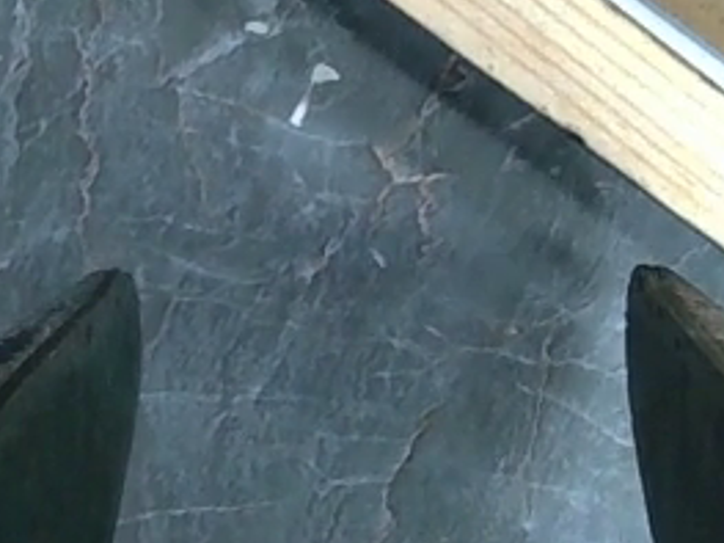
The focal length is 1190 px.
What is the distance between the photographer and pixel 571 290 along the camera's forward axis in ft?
0.533

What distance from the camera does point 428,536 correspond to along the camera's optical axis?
0.171 meters

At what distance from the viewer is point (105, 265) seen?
158 millimetres

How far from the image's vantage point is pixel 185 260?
0.520 ft

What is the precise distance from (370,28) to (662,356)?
56mm

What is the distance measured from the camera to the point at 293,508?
169 millimetres

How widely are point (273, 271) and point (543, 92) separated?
45mm

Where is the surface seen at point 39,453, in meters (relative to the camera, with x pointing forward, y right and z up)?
(0.108, -0.028, -0.016)

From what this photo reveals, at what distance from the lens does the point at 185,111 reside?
153 millimetres

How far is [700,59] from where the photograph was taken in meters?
0.139

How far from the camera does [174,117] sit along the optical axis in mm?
153

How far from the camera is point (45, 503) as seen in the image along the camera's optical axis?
111mm

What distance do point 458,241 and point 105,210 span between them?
0.047 metres

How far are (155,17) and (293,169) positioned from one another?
26 millimetres

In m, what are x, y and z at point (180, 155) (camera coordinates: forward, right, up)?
(0.155, -0.024, 0.015)

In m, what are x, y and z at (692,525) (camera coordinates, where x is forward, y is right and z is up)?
(0.117, 0.032, -0.024)

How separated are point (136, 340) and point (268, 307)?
0.82 inches

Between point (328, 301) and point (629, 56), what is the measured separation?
0.172 ft
